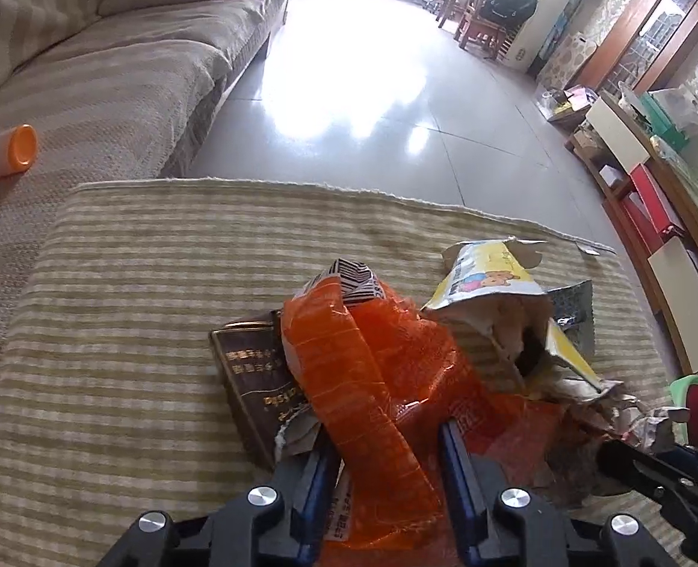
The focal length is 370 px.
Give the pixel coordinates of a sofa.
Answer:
[107, 71]

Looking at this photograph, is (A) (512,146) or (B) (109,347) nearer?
(B) (109,347)

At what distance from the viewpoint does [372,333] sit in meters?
0.12

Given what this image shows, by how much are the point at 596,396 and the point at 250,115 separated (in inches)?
49.57

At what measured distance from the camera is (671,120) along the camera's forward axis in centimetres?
111.1

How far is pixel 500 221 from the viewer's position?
1.014ft

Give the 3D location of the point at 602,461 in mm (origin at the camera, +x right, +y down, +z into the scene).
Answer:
(121, 83, 132)

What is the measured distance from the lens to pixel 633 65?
1.38 metres

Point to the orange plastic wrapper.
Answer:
(389, 377)

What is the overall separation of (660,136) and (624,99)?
0.25 metres

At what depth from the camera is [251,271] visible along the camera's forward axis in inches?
8.78

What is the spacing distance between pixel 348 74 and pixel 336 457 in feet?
5.57

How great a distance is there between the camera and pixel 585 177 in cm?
148.2

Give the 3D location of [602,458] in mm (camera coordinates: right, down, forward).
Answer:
(122, 81, 132)

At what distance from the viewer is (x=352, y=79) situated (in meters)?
1.46

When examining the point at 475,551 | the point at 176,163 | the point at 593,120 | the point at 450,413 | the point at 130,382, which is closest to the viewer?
the point at 475,551

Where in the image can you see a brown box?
[257,377]

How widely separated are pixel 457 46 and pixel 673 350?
248.5cm

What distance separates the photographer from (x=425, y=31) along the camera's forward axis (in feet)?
7.78

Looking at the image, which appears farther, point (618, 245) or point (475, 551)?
point (618, 245)
